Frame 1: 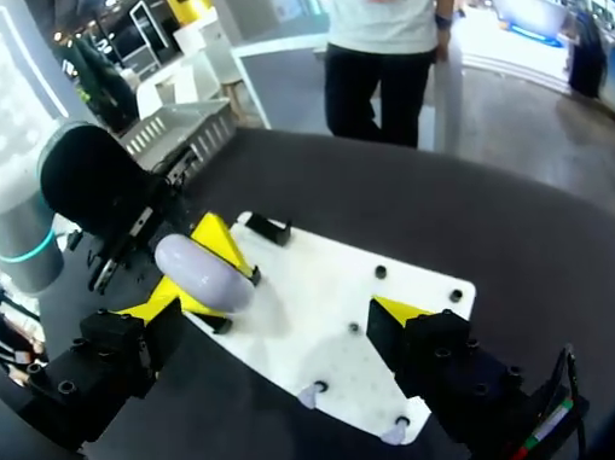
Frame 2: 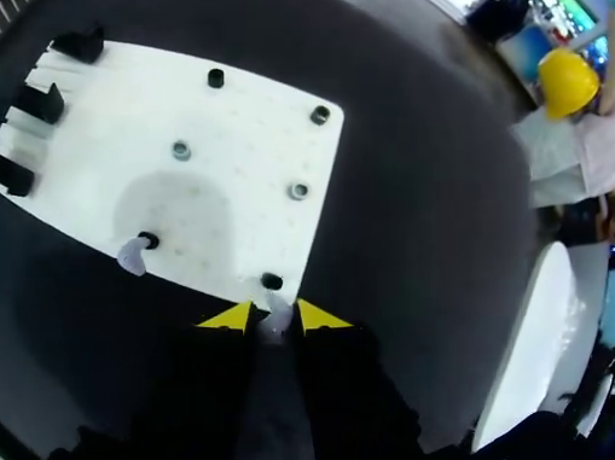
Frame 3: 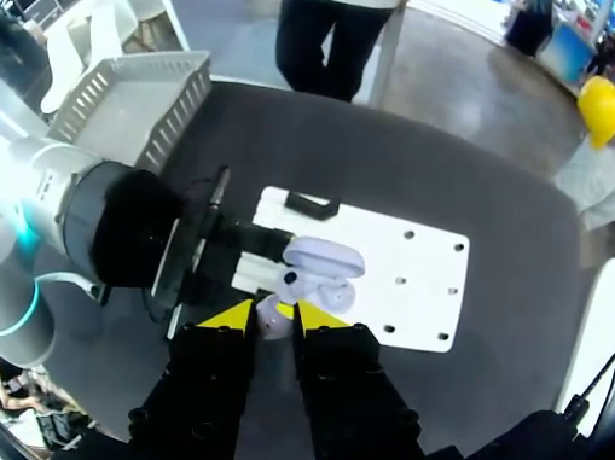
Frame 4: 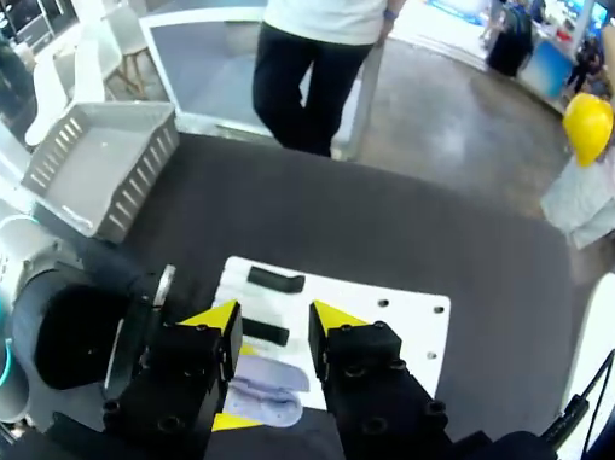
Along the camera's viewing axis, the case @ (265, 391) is 119 mm out.
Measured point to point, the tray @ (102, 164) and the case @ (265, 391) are 493 mm apart.
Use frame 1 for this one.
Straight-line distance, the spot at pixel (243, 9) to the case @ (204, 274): 3413 mm.
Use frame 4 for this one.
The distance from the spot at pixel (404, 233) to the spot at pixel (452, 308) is 126 mm.
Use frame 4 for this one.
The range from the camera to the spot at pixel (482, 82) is 1649 mm.
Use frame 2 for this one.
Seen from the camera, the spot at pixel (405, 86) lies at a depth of 211 mm.
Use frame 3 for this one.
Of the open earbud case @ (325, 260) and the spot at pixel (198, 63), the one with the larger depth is the spot at pixel (198, 63).
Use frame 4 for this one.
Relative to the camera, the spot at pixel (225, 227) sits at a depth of 328 mm.
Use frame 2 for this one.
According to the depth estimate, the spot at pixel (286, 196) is 163 mm from the camera.
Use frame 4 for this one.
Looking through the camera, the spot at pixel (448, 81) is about 1587 mm away.
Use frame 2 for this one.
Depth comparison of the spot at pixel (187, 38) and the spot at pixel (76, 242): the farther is the spot at pixel (187, 38).
